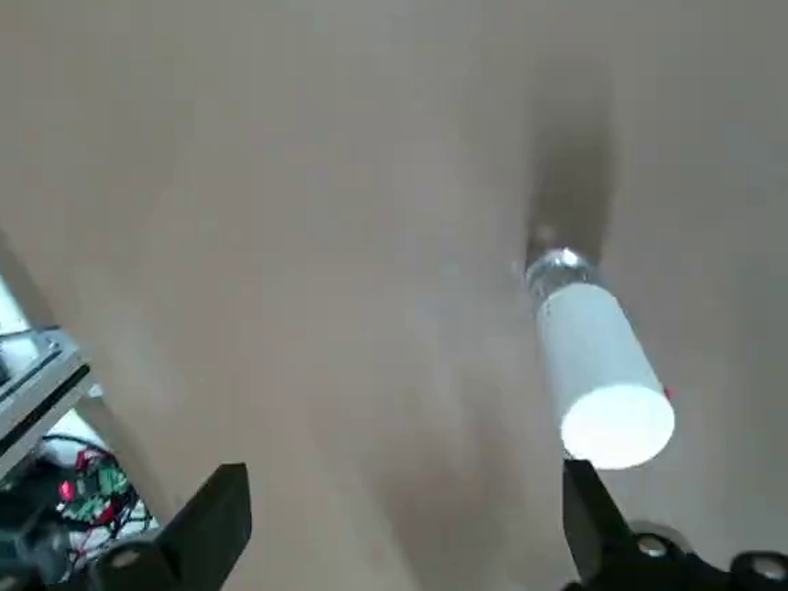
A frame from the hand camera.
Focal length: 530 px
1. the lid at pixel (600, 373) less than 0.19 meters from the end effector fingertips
yes
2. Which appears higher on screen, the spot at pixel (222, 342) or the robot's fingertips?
the spot at pixel (222, 342)
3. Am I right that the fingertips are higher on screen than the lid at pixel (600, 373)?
no
